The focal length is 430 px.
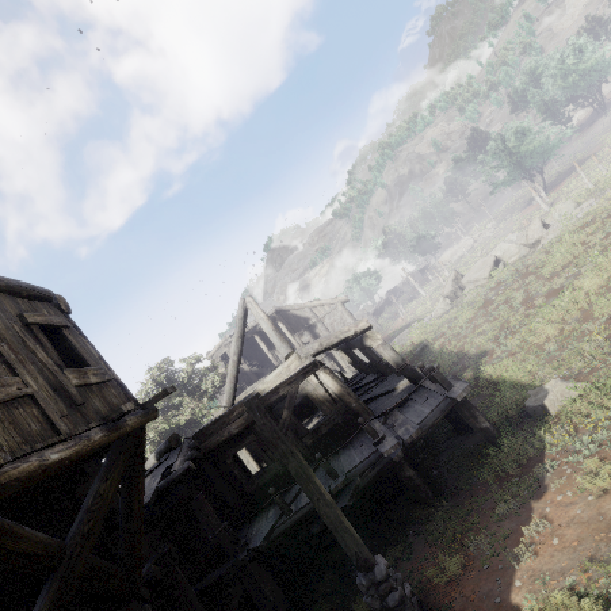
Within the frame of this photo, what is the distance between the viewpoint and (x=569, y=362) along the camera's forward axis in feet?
41.3

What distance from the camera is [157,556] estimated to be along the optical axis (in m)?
9.42

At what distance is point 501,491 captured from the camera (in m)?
9.27

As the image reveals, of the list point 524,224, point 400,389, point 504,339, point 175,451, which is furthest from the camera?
point 524,224

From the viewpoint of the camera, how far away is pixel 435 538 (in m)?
9.45

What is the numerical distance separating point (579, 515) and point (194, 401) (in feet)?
80.7

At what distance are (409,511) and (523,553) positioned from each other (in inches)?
175

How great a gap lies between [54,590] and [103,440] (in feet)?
5.96

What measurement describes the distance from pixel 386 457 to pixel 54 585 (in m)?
8.05

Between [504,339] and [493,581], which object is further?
[504,339]

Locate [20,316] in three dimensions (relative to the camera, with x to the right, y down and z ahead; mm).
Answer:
(-4374, 179, 6241)

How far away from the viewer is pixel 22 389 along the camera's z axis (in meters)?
5.01

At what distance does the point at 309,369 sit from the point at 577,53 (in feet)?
292

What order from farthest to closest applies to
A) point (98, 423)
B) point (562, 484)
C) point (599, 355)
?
1. point (599, 355)
2. point (562, 484)
3. point (98, 423)

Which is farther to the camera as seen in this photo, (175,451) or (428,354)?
(428,354)

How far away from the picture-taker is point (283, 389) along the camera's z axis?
7686 mm

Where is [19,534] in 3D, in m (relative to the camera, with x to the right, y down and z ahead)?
(-3.14, 2.52, 4.41)

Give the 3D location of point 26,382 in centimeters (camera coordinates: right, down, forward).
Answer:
(-359, 100, 521)

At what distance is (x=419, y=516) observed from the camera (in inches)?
426

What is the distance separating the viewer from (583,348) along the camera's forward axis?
41.6ft

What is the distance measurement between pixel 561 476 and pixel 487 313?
14.0m

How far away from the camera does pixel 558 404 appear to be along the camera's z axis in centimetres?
1071

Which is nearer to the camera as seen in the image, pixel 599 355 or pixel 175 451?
pixel 599 355
